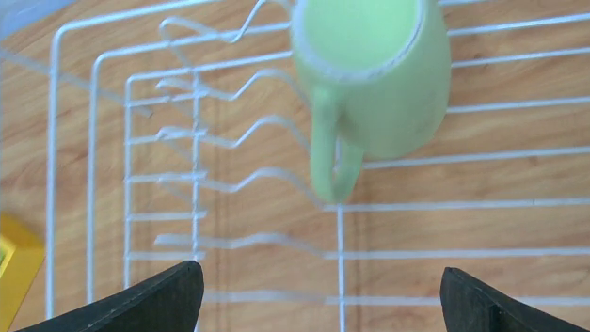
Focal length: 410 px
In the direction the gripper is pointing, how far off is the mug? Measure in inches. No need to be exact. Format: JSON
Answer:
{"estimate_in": 3}
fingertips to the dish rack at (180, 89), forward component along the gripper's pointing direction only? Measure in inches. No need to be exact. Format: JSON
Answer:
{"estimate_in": 8}
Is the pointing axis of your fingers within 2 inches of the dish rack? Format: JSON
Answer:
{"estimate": false}
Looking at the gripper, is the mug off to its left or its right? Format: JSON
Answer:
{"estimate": "right"}
